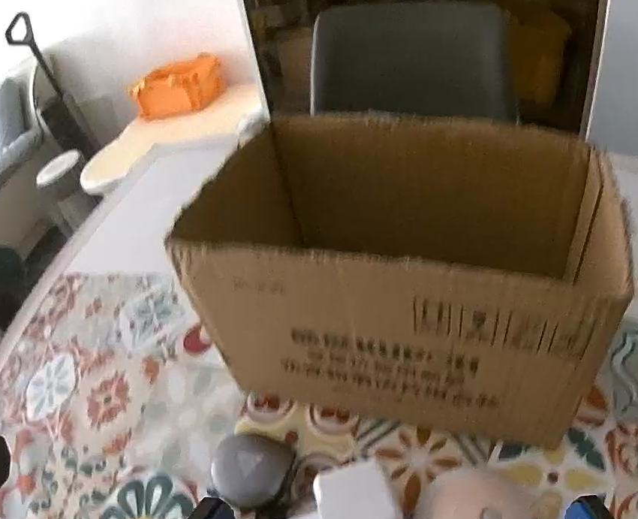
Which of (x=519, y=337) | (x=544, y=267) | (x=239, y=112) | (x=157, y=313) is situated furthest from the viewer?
(x=239, y=112)

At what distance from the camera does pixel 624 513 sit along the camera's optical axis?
0.702 ft

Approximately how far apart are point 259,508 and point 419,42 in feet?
2.735

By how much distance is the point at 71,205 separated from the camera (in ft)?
4.961

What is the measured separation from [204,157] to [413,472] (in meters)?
0.544

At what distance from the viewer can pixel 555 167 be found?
27.6 centimetres

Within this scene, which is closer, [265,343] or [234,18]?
[265,343]

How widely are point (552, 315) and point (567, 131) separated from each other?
3.799 ft

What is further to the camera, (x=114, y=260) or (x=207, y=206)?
(x=114, y=260)

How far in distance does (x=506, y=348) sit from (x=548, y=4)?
3.528 ft

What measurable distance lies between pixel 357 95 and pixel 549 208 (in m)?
0.664

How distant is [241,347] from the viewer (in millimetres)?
282

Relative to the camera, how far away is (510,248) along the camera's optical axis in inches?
13.12

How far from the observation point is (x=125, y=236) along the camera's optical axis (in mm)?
560

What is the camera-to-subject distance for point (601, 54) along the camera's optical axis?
0.783 metres

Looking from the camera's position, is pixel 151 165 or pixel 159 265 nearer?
pixel 159 265

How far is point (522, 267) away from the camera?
34.0 cm

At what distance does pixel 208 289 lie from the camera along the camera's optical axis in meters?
0.250

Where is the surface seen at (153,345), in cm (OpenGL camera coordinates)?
(-15.6, -7.2, -40.8)

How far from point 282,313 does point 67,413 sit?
0.276 metres

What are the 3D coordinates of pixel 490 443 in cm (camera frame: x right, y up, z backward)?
(11.4, -12.1, -27.5)

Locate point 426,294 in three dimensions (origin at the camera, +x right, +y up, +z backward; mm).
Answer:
(46, -15, -195)

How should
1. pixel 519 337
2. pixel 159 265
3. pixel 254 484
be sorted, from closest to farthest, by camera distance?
pixel 519 337, pixel 254 484, pixel 159 265
